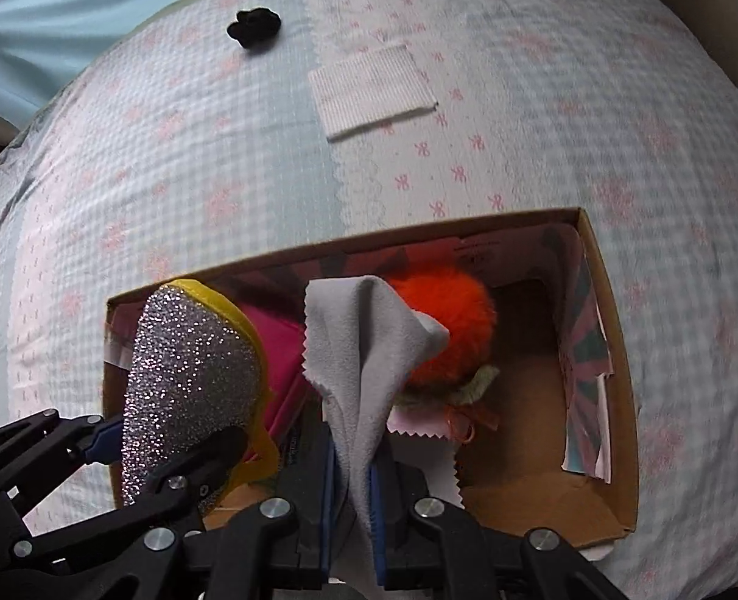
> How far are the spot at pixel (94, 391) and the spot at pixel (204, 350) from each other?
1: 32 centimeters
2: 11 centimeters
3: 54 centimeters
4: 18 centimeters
1
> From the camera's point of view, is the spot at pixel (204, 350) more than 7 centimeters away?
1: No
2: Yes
2
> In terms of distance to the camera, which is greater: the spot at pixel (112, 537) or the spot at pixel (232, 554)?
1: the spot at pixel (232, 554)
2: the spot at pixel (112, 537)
2
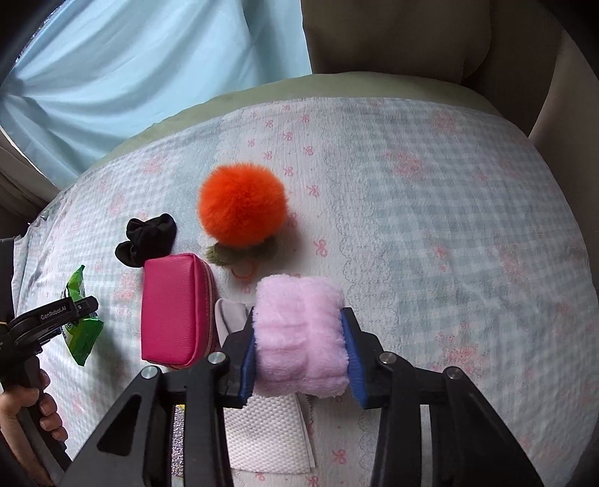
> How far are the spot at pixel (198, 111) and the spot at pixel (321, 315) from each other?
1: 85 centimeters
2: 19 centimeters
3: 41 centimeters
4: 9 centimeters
3
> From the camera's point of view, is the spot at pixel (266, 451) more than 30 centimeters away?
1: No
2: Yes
1
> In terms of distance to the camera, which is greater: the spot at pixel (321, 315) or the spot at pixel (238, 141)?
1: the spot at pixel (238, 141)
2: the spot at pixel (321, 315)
1
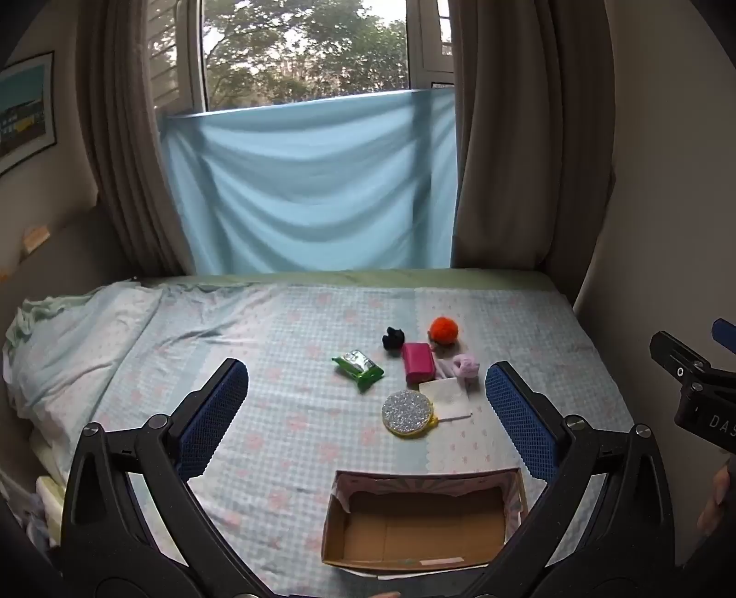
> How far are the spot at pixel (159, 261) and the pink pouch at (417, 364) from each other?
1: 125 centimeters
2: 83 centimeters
1
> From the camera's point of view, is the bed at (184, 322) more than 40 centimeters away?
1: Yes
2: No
1
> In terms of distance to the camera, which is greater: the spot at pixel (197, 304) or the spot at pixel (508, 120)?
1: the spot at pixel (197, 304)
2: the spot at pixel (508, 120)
1
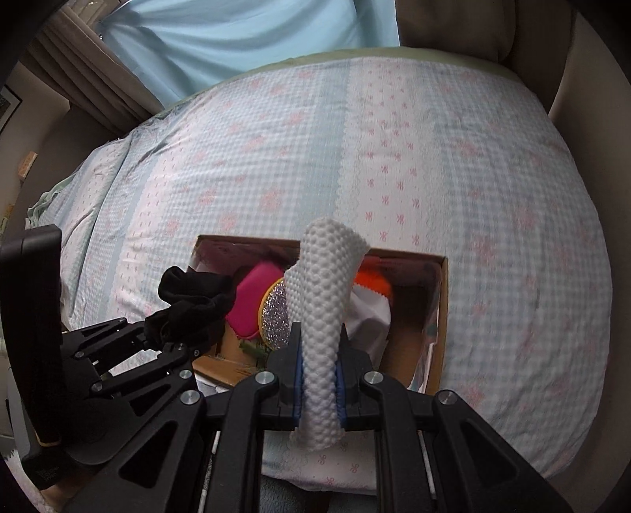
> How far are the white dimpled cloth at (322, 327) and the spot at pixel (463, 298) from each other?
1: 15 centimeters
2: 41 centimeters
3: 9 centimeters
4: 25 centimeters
4
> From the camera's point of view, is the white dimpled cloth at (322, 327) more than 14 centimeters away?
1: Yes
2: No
2
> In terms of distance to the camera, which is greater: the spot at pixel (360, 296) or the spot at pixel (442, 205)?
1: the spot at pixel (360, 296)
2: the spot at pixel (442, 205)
2
